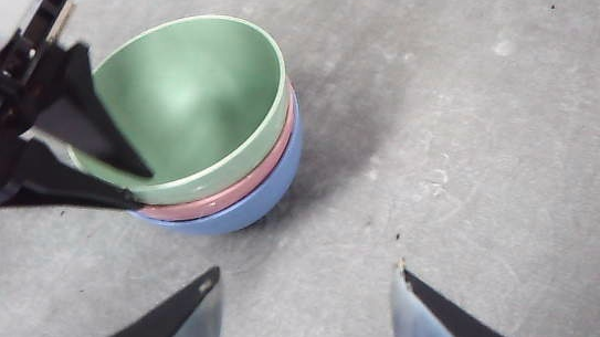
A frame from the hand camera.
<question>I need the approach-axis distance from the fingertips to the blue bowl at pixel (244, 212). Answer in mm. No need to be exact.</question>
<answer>185</answer>
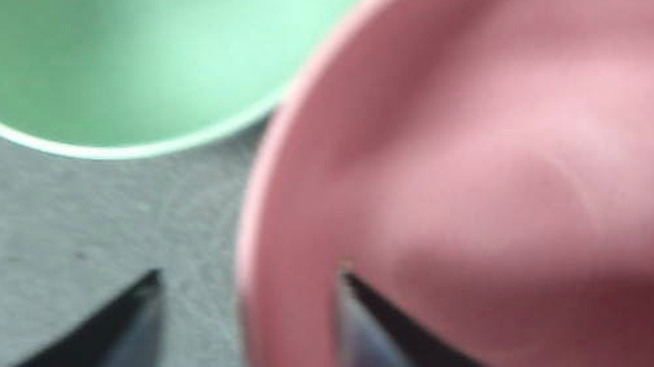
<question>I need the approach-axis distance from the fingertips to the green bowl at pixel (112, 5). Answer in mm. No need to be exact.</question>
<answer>118</answer>
